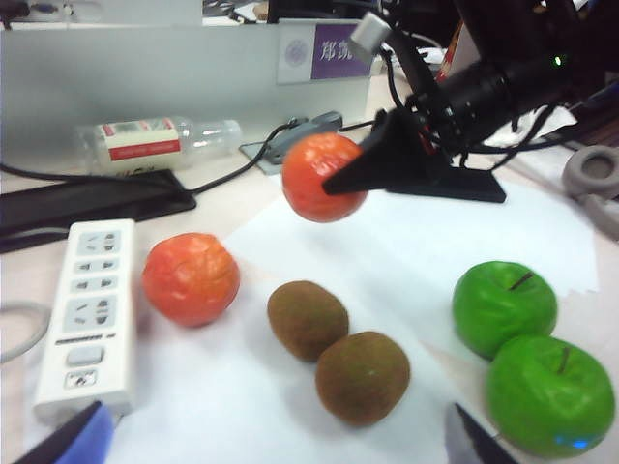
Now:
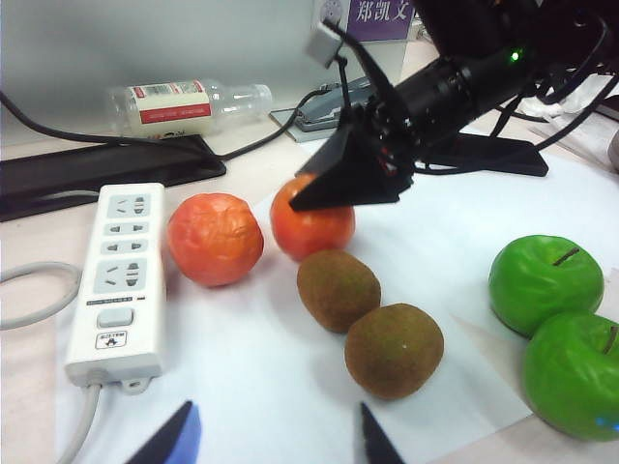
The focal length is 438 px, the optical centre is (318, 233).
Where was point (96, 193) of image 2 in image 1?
[65, 231]
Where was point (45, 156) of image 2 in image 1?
[13, 194]
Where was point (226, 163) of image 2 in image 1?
[197, 197]
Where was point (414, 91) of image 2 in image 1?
moved
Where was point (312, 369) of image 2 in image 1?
[284, 400]
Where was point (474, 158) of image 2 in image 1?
[436, 187]
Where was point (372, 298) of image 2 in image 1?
[341, 326]
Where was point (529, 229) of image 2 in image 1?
[487, 254]
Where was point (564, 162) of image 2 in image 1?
[521, 189]
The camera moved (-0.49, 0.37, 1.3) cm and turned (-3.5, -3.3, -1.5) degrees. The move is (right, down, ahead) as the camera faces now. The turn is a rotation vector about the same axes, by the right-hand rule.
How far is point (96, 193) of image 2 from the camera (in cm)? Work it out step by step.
Match in image 1: (65, 231)
Lens distortion: small
Corrected for the turn = (65, 231) rotated by (3.5, 3.3, 1.5) degrees = (97, 199)
Parallax in y = 199 − 193 = 6 px, too small to triangulate
Estimated depth ≈ 44.7 cm
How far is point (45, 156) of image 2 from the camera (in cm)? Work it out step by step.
Match in image 1: (13, 194)
Lens distortion: small
Corrected for the turn = (13, 194) rotated by (3.5, 3.3, 1.5) degrees = (48, 161)
Parallax in y = 161 − 156 = 5 px, too small to triangulate
Estimated depth ≈ 48.3 cm
